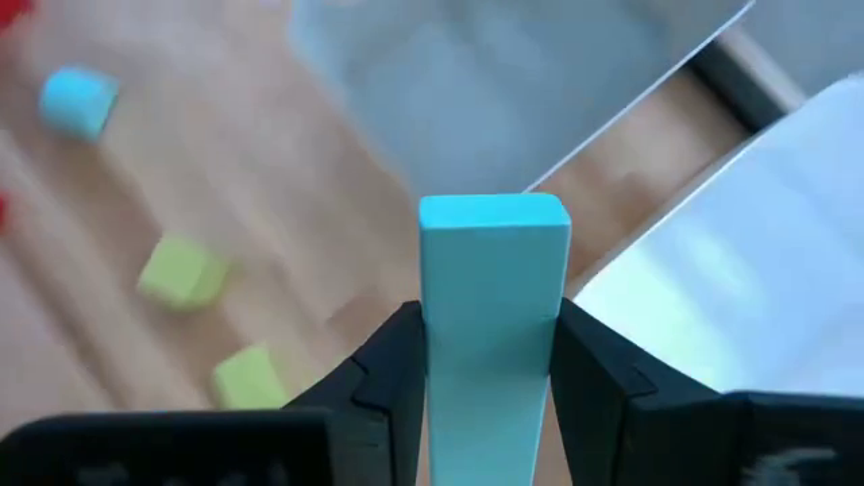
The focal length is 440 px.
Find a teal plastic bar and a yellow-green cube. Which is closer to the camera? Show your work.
Teal plastic bar: at (493, 236), depth ≈ 8.5 cm
Yellow-green cube: at (184, 272), depth ≈ 24.2 cm
Comparison: 8.5 < 24.2
Answer: teal plastic bar
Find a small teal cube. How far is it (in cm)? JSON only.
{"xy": [78, 92], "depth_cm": 27.1}
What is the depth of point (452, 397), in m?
0.10
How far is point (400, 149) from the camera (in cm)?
27.8
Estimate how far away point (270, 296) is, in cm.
27.0
